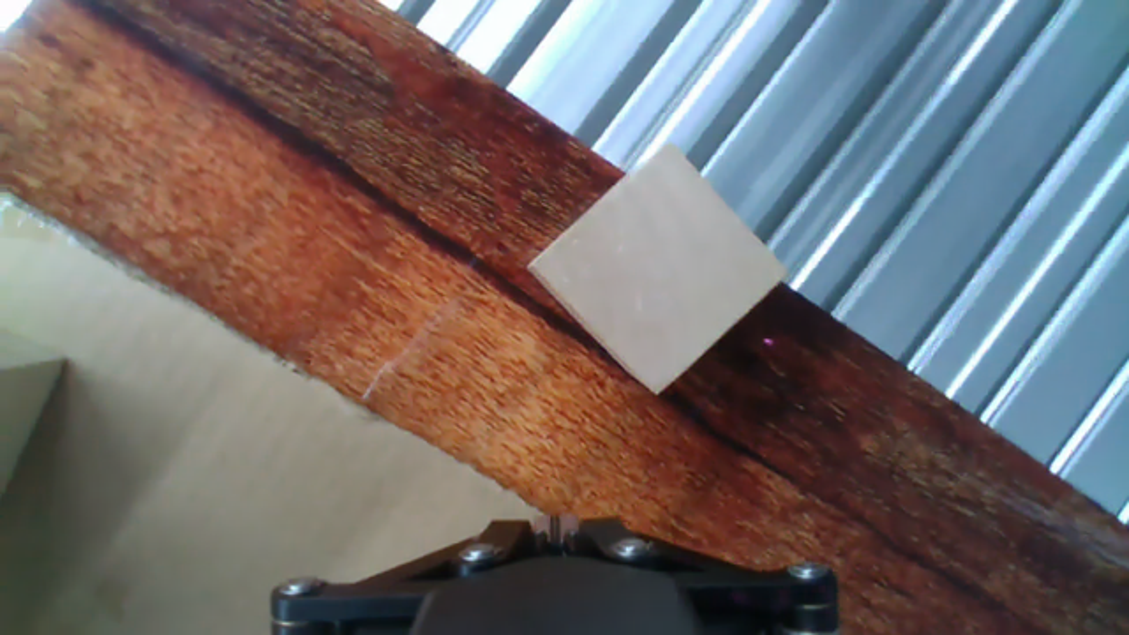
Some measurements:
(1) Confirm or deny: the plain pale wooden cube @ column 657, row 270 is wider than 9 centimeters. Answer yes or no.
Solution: No
